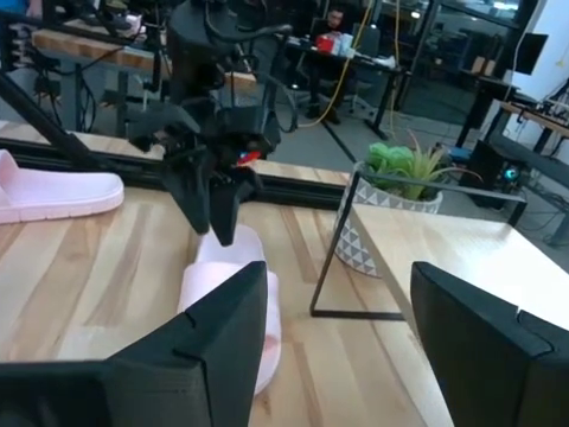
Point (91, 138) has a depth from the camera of 70 centimetres.
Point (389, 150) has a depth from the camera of 53 centimetres.
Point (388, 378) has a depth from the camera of 38 centimetres.
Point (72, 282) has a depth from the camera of 41 centimetres.
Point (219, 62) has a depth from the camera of 39 centimetres.
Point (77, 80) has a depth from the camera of 157 centimetres.
